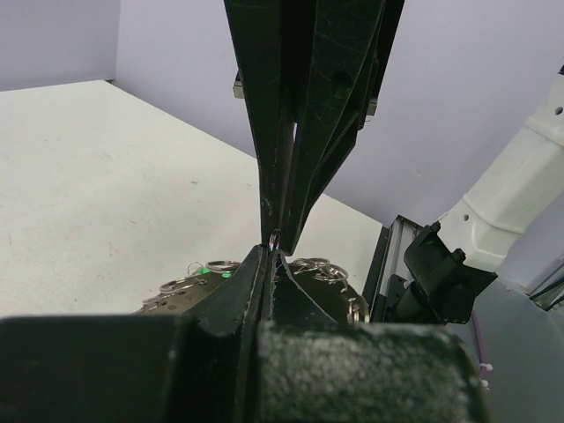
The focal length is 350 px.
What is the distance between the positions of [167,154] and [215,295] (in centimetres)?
57.7

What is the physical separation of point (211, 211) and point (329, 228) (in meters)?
0.20

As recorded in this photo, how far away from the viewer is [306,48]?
0.448 feet

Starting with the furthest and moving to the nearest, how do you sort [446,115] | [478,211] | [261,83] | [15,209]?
[446,115] → [15,209] → [478,211] → [261,83]

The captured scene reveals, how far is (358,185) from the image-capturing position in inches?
28.37

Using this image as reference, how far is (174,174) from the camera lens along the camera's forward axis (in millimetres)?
580

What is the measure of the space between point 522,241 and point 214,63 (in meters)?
0.70

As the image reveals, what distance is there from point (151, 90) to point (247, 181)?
1.249 feet

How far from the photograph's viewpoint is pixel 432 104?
1.981ft

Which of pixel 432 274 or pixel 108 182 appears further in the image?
pixel 108 182

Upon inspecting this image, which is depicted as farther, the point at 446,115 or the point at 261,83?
the point at 446,115

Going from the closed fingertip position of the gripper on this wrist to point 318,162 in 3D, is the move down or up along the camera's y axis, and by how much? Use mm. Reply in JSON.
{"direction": "up", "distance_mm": 39}

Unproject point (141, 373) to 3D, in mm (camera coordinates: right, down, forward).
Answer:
(-12, 14, 31)

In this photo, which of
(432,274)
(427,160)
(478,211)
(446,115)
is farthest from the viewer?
(427,160)

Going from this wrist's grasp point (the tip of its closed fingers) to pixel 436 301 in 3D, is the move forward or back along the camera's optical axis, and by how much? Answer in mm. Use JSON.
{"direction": "forward", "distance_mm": 232}

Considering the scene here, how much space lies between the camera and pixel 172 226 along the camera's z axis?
0.48 meters

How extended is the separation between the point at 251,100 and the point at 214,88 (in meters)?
0.66

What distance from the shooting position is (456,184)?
2.127 ft

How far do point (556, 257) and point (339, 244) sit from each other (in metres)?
0.41

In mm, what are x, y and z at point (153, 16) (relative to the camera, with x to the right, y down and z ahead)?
(-270, -425, 731)

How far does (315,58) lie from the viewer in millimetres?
124

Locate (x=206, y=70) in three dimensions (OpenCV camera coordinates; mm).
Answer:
(-157, -310, 739)

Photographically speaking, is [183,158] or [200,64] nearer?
[183,158]

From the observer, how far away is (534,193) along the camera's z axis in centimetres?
31.6

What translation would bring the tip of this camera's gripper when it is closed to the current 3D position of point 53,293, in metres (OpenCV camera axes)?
(-0.220, 0.061, 0.190)

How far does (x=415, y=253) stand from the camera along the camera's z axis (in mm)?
408

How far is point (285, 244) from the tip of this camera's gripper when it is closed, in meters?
0.01
